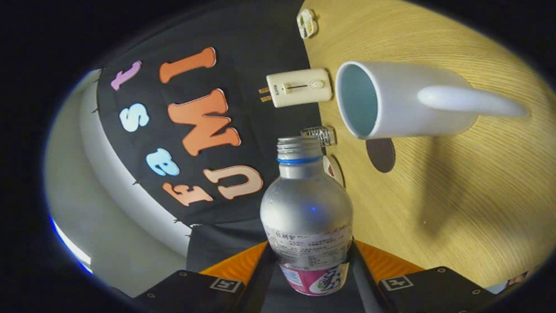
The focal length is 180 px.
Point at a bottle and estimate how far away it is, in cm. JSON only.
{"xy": [305, 201], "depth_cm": 10.0}
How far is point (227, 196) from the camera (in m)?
1.188
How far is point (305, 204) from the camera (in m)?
0.100
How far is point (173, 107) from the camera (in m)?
0.646
